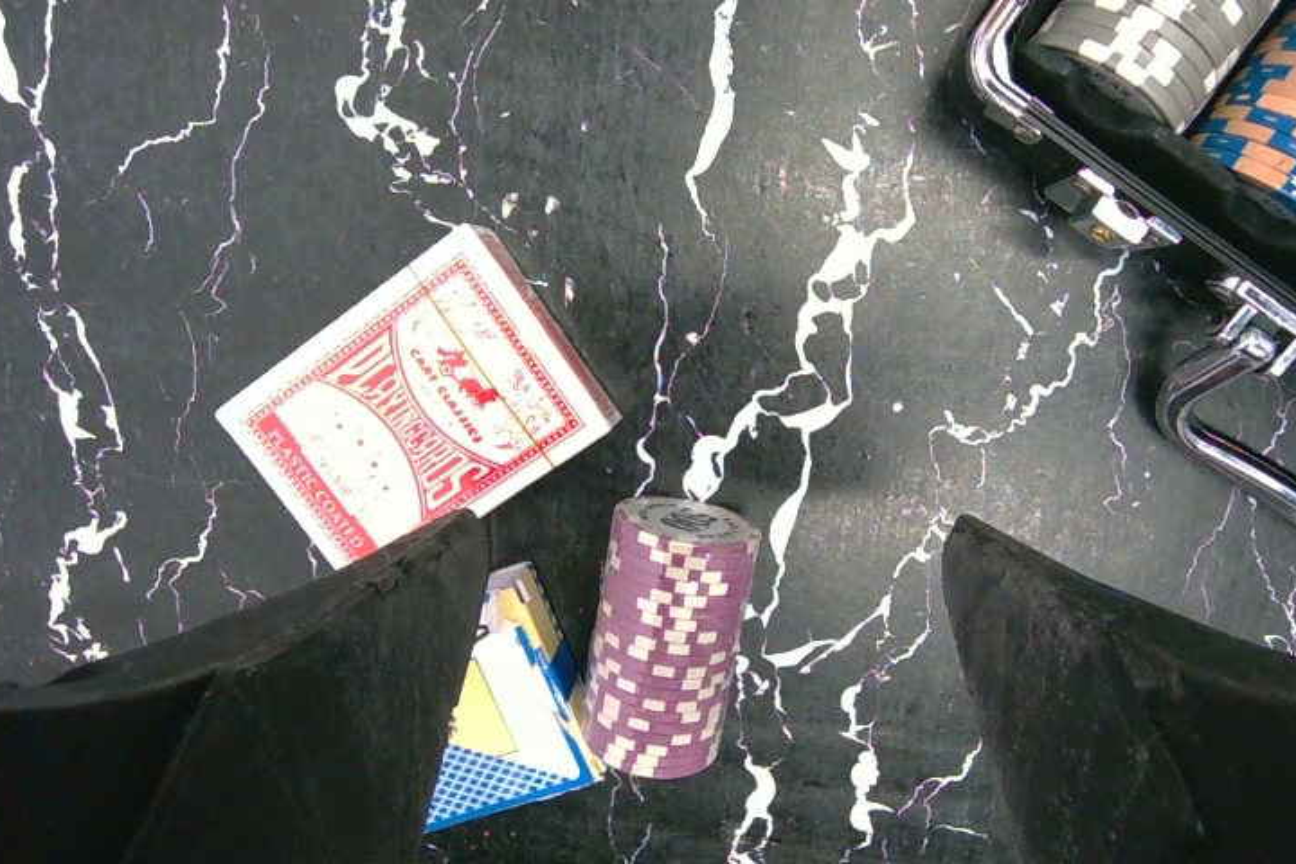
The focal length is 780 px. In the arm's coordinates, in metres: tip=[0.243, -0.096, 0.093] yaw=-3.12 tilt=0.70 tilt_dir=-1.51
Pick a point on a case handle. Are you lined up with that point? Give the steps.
Case handle: at (1244, 351)
Spot straight below the gripper: (724, 453)
Gap right in the picture ≈ 0.125 m
Gap up in the picture ≈ 0.031 m
Picture right, in the arm's axes = (cos(yaw), sin(yaw)) = (cos(-3.12), sin(-3.12)) = (-1.000, -0.022)
Picture up, in the arm's axes = (-sin(yaw), cos(yaw)) = (0.022, -1.000)
Move = gap right × picture right + gap up × picture up = 0.125 × (-1.000, -0.022) + 0.031 × (0.022, -1.000) = (-0.124, -0.034) m
Target = tip + move = (0.243, -0.096) + (-0.124, -0.034) = (0.119, -0.130) m
Length of the move = √((-0.124)² + (-0.034)²) = 0.129 m
Lined up (within 0.02 m)? 0.129 ≥ 0.02, so no
